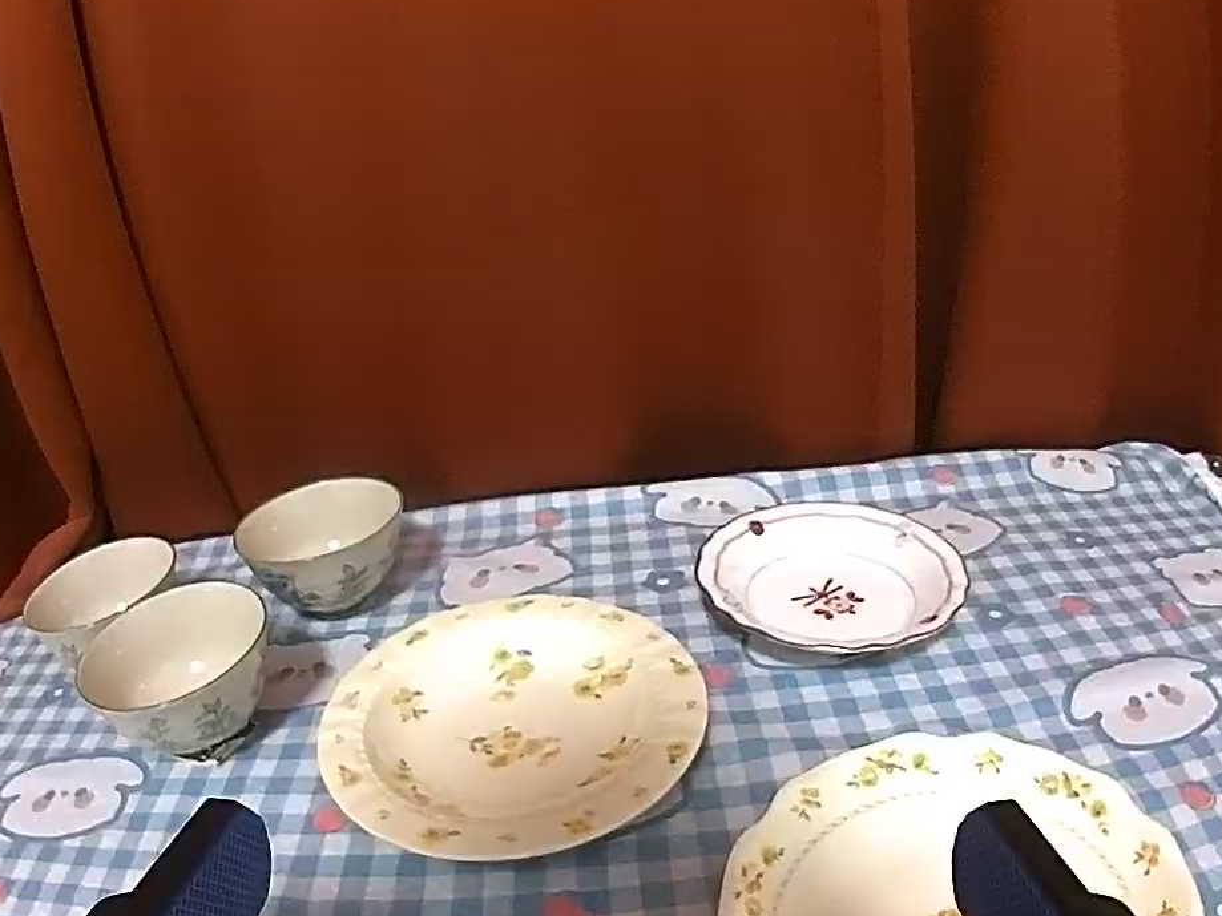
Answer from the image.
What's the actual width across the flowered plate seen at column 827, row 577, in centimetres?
Around 17.4 cm.
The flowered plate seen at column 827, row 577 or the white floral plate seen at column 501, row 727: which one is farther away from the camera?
The flowered plate.
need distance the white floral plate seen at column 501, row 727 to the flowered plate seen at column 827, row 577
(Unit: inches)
Around 9.7 in.
